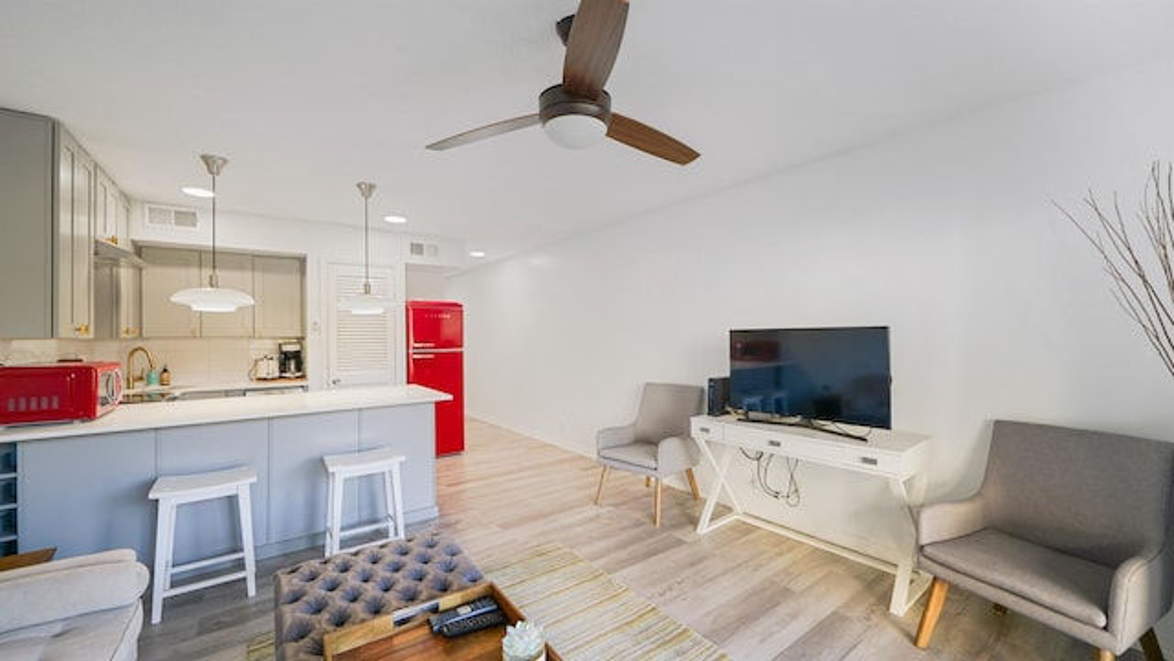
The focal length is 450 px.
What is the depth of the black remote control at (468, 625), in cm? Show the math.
Edges: (440, 633), (505, 615)
Actual span across the line of sight ~ 22.5 cm
Span in pixels = sqrt((505 - 440)**2 + (633 - 615)**2) = 67 px
Depth = focal length * actual span / span in pixels = 450 * 22.5 / 67 = 151.1 cm
